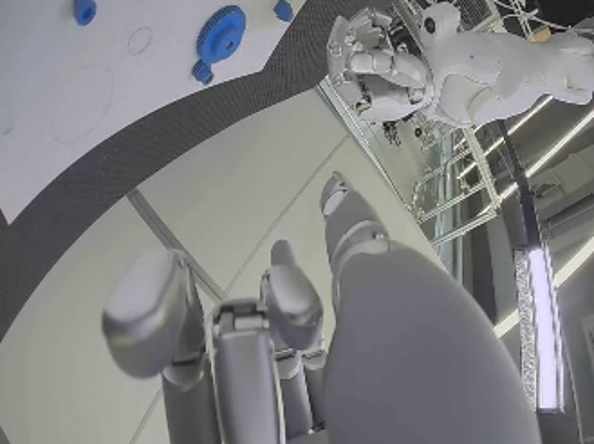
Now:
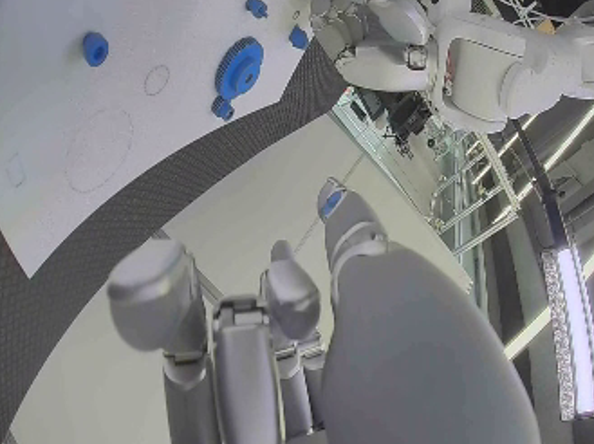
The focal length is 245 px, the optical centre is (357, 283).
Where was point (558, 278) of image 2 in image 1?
[529, 279]
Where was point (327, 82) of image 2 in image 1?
[313, 57]
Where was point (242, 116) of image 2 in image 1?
[223, 82]
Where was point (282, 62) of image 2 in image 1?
[265, 32]
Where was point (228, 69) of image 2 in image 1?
[210, 34]
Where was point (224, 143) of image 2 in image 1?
[203, 107]
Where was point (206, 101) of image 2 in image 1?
[187, 64]
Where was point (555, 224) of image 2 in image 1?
[530, 225]
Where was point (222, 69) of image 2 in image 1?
[204, 34]
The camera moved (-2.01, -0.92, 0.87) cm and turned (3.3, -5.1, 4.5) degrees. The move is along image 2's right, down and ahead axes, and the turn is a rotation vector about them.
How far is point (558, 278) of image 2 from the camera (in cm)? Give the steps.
In image 1: (529, 279)
Lens distortion: too large to triangulate
Depth ≈ 53.6 cm
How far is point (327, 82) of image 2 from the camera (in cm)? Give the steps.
In image 1: (313, 57)
Lens distortion: too large to triangulate
Depth ≈ 51.2 cm
